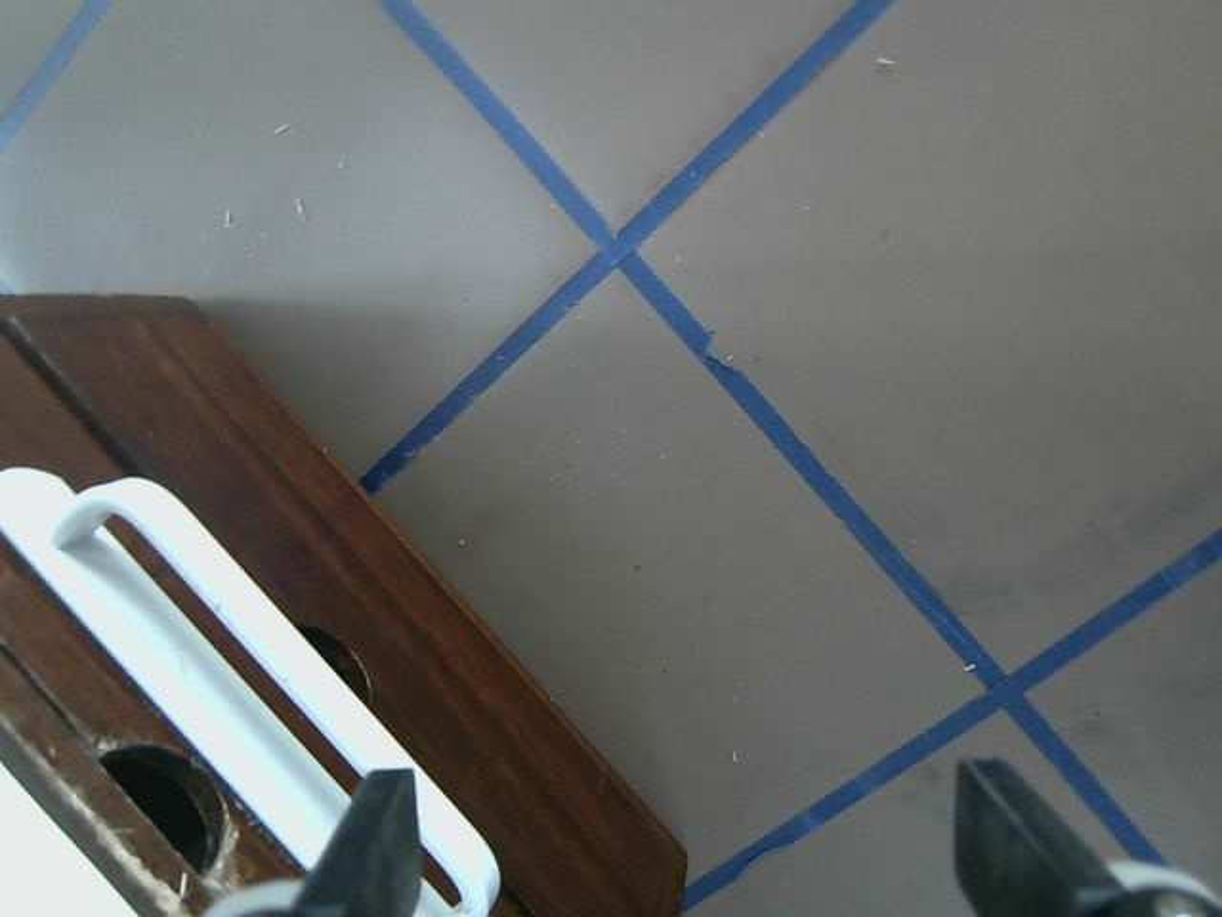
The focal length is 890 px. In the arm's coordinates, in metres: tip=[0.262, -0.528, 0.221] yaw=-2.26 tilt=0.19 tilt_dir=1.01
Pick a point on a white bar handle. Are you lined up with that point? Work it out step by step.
White bar handle: pixel (52, 524)
Going straight down, the gripper lands at: (747, 531)
Error right in the image ≈ -0.183 m
Error up in the image ≈ 0.033 m
Image right, in the arm's axes = (cos(yaw), sin(yaw)) = (cos(-2.26), sin(-2.26)) = (-0.636, -0.772)
Image up, in the arm's axes = (-sin(yaw), cos(yaw)) = (0.772, -0.636)
Move = error right * image right + error up * image up = -0.183 * (-0.636, -0.772) + 0.033 * (0.772, -0.636) = (0.142, 0.120) m
New position = tip + move = (0.262, -0.528) + (0.142, 0.120) = (0.404, -0.408) m
Length of the move = sqrt(0.142^2 + 0.120^2) = 0.186 m
Lined up (within 0.02 m)? 0.186 >= 0.02, so no
